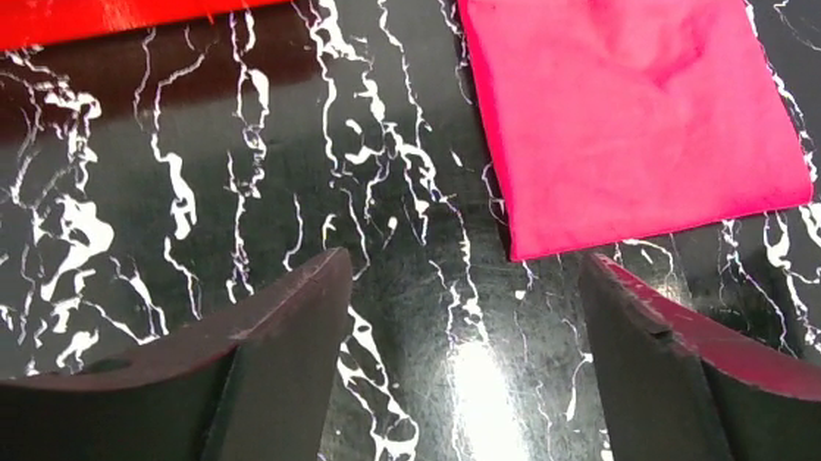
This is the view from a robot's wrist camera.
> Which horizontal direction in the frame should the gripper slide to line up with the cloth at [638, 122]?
right
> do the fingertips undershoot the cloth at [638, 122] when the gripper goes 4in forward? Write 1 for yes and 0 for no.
1
